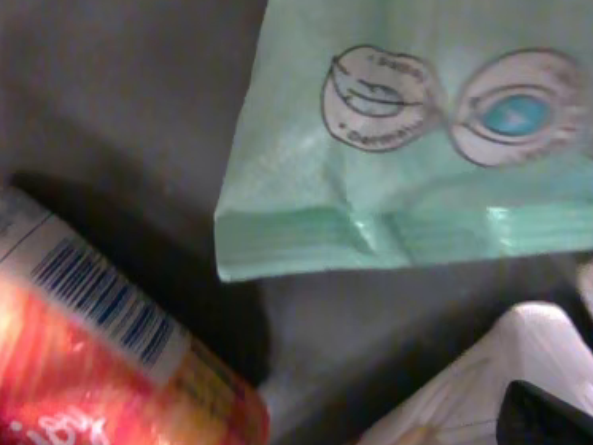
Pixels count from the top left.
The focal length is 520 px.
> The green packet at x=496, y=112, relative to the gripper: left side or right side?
right
